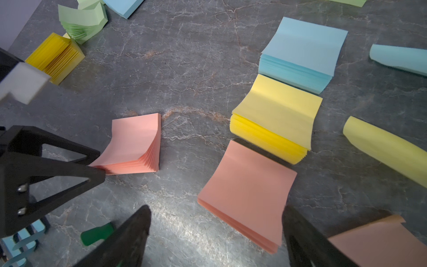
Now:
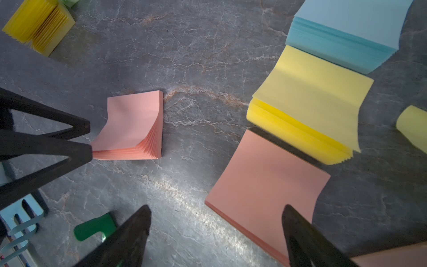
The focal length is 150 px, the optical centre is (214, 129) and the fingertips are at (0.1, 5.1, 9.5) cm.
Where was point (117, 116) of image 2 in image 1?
[121, 135]
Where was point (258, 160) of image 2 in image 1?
[241, 165]
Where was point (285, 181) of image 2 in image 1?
[263, 181]
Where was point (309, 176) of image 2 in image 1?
[281, 176]
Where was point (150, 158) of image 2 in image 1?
[149, 171]
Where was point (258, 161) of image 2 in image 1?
[240, 165]
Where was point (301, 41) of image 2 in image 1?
[269, 70]
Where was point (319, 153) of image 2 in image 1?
[287, 155]
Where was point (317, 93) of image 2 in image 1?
[283, 109]
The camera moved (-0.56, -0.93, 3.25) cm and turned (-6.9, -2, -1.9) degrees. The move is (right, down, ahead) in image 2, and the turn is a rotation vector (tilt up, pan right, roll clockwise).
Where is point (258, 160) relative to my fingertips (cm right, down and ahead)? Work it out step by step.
Match in image 1: (241, 165)
Lens distortion: small
Corrected for the turn = (241, 165) rotated by (6.9, 2, 1.9) degrees = (245, 147)
Parallax in x = 245 − 258 = -13 px
Pixels from centre = 245 − 214 = 31 px
Depth = (focal length × move right − pixels from centre × move ahead) / parallax = (150 × (-0.56) − 31 × 3.25) / (-13) = (-84 − 100.75) / (-13) = -184.75 / (-13) = 14.2 cm
Right of the camera ≈ 4.2 cm
Down from the camera ≈ 2.7 cm
From the fingertips = (right, down, depth) − fingertips = (4.2, 2.7, 14.2) − (0.1, 5.1, 9.5) = (4.1, -2.4, 4.7) cm
Between the fingers? no
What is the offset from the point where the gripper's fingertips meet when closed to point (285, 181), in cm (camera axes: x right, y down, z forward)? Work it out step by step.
Match in image 1: (263, 181)
Lens distortion: small
Corrected for the turn = (263, 181) rotated by (6.9, 2, 1.9) degrees = (266, 164)
Parallax in x = 266 − 285 = -19 px
Pixels from centre = 266 − 214 = 52 px
Depth = (focal length × move right − pixels from centre × move ahead) / parallax = (150 × (-0.56) − 52 × 3.25) / (-19) = (-84 − 169) / (-19) = -253 / (-19) = 13.3 cm
Right of the camera ≈ 6.3 cm
Down from the camera ≈ 4.3 cm
From the fingertips = (right, down, depth) − fingertips = (6.3, 4.3, 13.3) − (0.1, 5.1, 9.5) = (6.2, -0.8, 3.8) cm
Between the fingers? no
